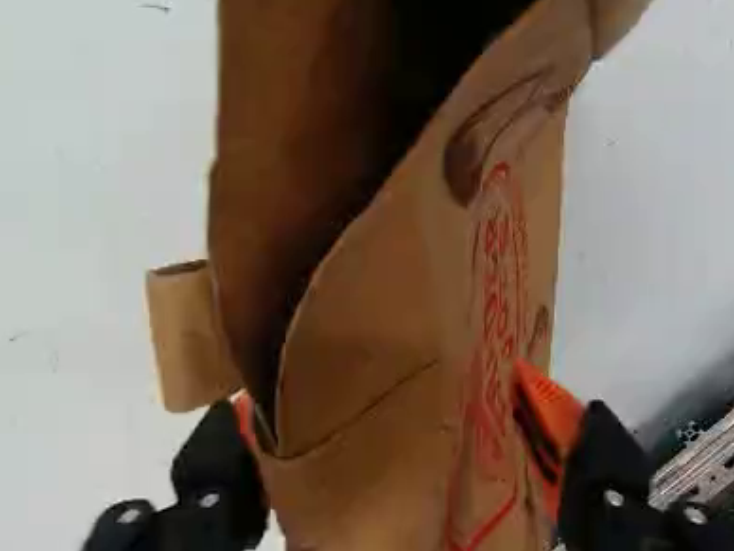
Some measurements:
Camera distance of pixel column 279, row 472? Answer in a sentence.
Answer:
From the lens, pixel column 279, row 472 is about 9.2 centimeters away.
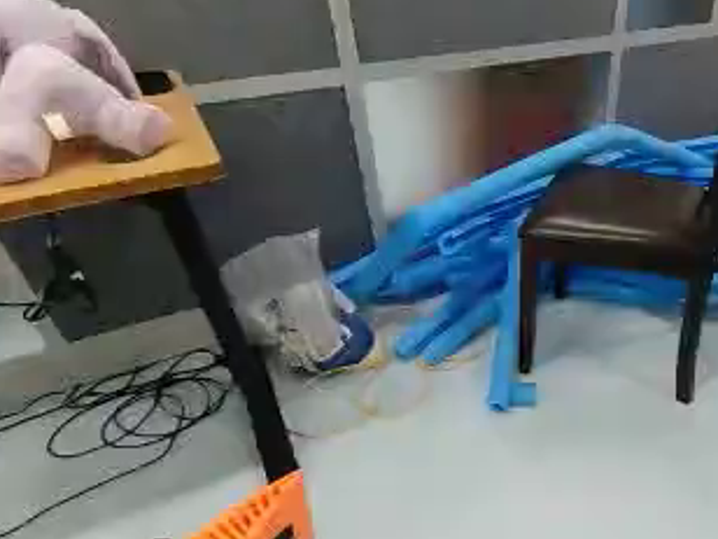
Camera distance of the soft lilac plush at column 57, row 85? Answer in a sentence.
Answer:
From the lens, the soft lilac plush at column 57, row 85 is about 94.8 centimeters away.
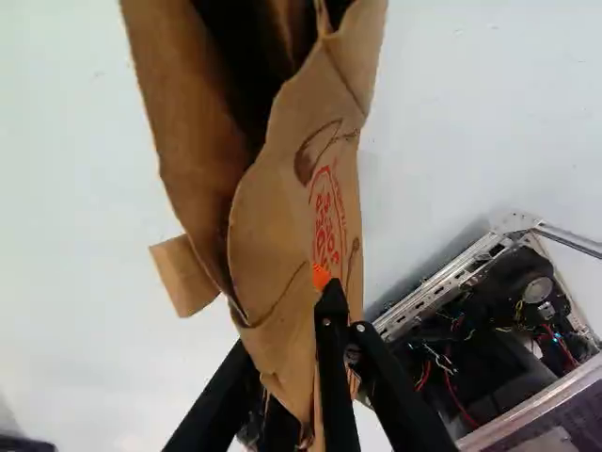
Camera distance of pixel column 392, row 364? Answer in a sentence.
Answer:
From the lens, pixel column 392, row 364 is about 10.5 centimeters away.
